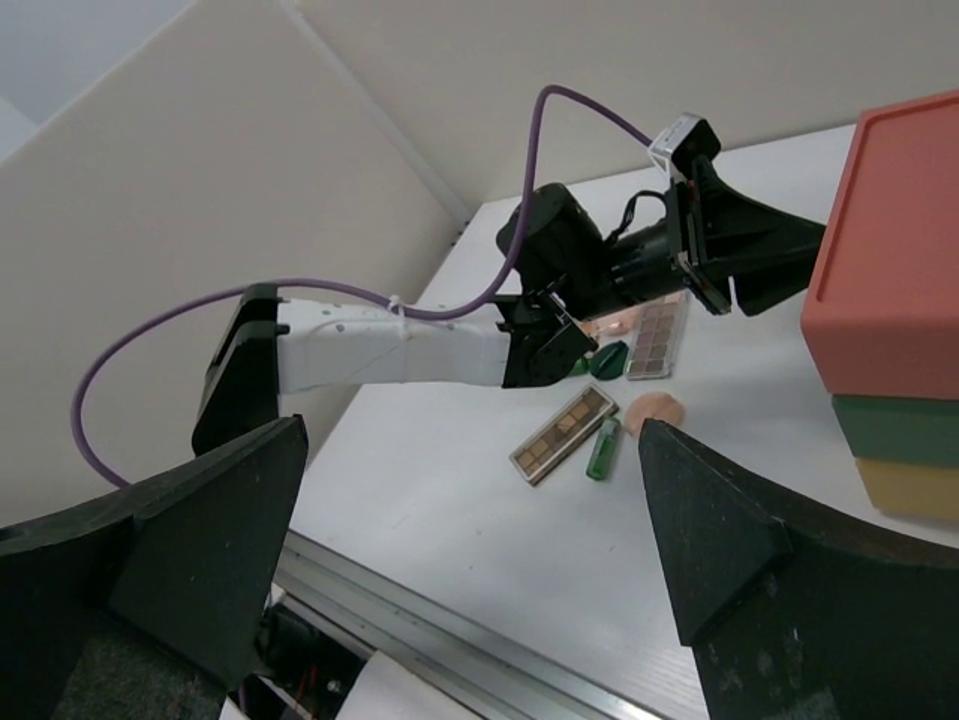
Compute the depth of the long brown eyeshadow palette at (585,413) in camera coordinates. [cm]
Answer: 65.7
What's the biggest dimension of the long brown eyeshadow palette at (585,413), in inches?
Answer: 5.0
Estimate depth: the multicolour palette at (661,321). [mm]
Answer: 680
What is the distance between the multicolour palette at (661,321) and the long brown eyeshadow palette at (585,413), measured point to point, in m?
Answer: 0.140
